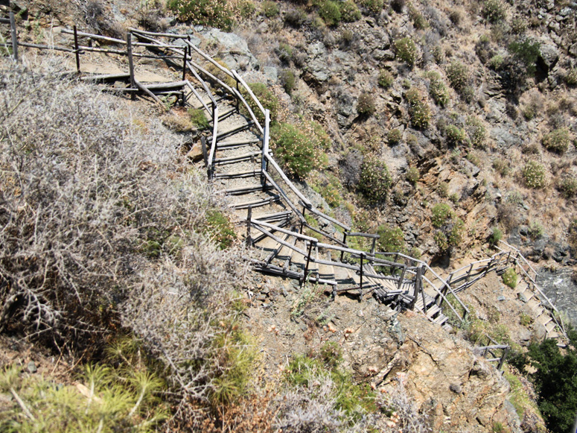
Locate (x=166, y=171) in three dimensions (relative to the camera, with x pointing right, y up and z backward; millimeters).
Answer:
(-1735, 653, -6040)

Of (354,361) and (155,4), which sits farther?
(155,4)

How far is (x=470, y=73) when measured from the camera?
64.4 feet

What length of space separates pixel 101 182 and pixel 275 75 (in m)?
9.61

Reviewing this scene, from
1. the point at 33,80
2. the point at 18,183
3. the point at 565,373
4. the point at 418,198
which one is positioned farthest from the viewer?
the point at 418,198

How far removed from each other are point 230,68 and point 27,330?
943 centimetres

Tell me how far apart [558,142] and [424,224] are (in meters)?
11.3

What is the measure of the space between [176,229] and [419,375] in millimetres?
4962

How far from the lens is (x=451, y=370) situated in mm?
7414

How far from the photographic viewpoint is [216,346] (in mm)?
4734

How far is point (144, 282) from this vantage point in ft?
15.0

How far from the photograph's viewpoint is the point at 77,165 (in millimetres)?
4801

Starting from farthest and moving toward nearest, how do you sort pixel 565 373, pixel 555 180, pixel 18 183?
pixel 555 180, pixel 565 373, pixel 18 183

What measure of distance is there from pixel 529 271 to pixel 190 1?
17.4 metres

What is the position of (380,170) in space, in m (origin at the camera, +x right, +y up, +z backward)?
(3.30, 1.64, -14.43)

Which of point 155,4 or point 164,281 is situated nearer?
point 164,281

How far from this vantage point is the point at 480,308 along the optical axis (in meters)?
15.6

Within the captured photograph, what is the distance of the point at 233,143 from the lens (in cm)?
994

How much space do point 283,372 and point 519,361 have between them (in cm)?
1181

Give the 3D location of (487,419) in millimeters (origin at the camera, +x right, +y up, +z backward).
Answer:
(3649, -3712, -7368)

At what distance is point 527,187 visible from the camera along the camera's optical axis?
63.4ft

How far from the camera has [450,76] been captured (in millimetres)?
18762
